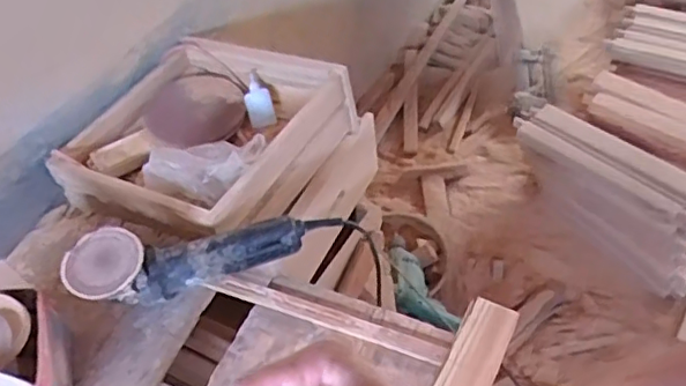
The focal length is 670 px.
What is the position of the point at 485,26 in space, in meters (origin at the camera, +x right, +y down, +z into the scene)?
(0.430, -0.503, 2.021)

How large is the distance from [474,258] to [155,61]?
2.984 ft

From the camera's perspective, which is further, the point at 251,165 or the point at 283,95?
the point at 283,95

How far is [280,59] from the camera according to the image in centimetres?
112.4

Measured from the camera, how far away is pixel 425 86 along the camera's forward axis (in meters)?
1.95

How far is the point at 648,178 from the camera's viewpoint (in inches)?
56.12

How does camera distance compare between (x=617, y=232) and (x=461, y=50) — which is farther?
(x=461, y=50)

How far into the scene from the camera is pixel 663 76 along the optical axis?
5.541ft

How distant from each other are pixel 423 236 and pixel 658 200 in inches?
21.33

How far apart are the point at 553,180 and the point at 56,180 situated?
3.523ft

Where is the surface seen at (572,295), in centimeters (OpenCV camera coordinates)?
(53.9, 24.0, 157.6)

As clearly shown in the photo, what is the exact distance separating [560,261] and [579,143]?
30.8 centimetres

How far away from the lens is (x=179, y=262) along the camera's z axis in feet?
2.79

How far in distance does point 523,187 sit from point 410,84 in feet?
1.46

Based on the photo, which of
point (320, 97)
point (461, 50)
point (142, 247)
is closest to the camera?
point (142, 247)

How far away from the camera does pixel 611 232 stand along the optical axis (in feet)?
4.95

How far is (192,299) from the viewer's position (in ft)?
2.94

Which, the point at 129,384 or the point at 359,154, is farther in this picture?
the point at 359,154

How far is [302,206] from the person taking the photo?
1.09 m

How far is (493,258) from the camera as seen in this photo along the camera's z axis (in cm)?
168.1

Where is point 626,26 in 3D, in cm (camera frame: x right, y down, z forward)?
(74.1, -43.6, 175.2)

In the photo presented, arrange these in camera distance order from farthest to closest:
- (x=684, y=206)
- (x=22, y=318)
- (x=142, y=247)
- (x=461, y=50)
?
(x=461, y=50) > (x=684, y=206) > (x=142, y=247) > (x=22, y=318)

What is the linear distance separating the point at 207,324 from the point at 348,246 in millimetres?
274
